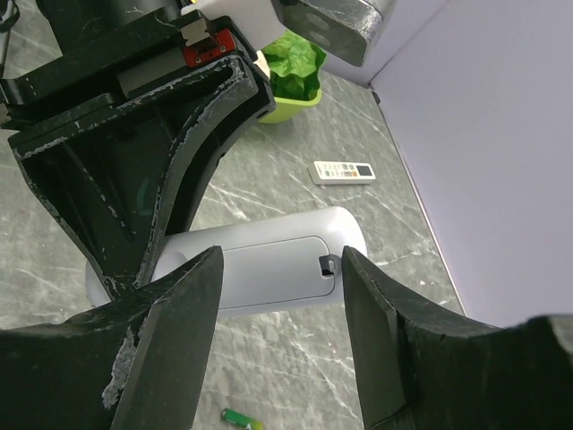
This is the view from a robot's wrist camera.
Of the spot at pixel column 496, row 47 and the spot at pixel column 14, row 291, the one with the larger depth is the spot at pixel column 496, row 47.
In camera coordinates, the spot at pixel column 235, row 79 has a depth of thirteen centimetres.
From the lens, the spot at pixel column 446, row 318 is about eight centimetres away.
